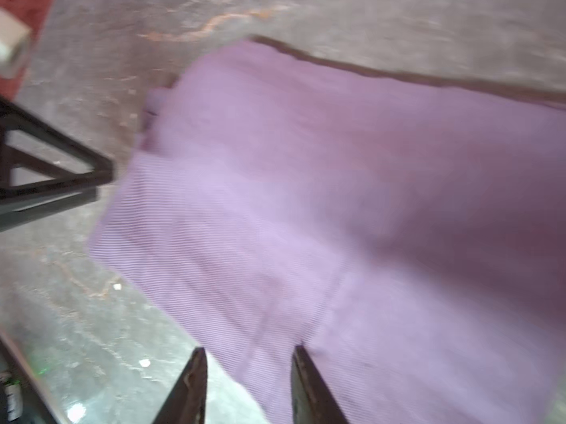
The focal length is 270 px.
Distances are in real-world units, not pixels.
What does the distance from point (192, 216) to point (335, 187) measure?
0.111 metres

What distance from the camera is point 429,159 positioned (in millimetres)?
208

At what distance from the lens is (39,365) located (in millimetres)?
295

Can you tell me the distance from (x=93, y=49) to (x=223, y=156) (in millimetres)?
288

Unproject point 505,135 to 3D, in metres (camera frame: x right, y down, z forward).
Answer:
(0.143, -0.046, 0.200)

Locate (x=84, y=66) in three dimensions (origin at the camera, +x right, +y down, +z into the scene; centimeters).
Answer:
(-26.7, -18.3, 32.8)

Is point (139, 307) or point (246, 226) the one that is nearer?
point (246, 226)

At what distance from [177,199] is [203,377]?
151 mm

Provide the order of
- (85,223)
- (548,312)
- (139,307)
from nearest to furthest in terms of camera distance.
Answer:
(548,312), (139,307), (85,223)

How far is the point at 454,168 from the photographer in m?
0.203

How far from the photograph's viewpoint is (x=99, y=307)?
0.280m

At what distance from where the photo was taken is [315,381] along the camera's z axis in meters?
0.079

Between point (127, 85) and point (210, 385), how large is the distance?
32.0 centimetres

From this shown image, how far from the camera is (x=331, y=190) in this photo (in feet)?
0.661

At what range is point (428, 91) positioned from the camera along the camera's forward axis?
214 millimetres

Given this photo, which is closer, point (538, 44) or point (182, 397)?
point (182, 397)

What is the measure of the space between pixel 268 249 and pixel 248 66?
15.6cm

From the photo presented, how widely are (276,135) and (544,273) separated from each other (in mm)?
180

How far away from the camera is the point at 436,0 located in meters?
0.222

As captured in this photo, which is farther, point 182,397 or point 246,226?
point 246,226

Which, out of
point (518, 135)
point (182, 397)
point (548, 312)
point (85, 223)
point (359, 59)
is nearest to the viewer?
point (182, 397)

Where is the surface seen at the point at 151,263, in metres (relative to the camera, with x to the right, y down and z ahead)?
(-0.109, 0.039, 0.209)

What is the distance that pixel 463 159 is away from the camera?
0.666ft
